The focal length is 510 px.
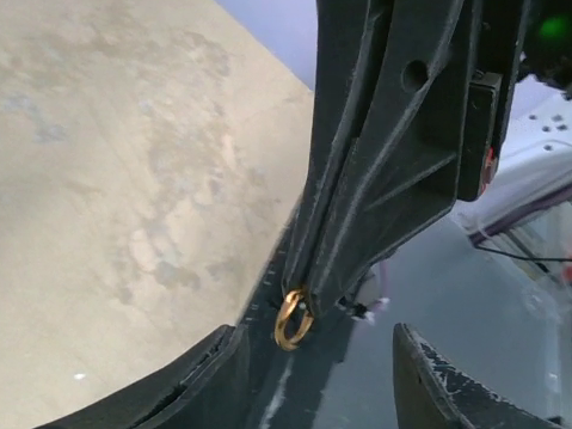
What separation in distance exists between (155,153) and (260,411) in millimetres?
288

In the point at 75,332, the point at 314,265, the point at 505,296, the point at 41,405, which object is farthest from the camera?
the point at 505,296

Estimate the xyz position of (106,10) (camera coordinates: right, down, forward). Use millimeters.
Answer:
(-201, -231, 625)

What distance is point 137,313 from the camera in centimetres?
47.3

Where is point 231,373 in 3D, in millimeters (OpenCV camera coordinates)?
(-13, 38, 121)

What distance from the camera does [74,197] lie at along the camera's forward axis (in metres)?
0.492

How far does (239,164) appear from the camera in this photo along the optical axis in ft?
2.072

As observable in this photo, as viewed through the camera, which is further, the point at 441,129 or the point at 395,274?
the point at 395,274

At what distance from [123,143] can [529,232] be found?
2.634 ft

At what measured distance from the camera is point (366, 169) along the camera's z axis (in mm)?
161

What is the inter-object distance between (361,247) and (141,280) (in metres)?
0.357

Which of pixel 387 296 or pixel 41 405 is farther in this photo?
pixel 387 296

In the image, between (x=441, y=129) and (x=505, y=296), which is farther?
(x=505, y=296)

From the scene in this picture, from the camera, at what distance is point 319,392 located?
53.0 cm

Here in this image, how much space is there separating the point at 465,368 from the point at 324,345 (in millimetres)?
255

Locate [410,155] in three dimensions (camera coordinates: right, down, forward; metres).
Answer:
(0.045, -0.021, 0.183)

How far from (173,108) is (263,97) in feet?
0.485

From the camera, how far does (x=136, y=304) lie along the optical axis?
0.476 m

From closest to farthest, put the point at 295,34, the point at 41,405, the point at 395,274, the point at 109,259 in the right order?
the point at 41,405, the point at 109,259, the point at 395,274, the point at 295,34

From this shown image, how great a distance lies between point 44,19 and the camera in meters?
0.569

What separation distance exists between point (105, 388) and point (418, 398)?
391mm

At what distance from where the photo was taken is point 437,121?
183 mm

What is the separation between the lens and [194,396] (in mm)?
90
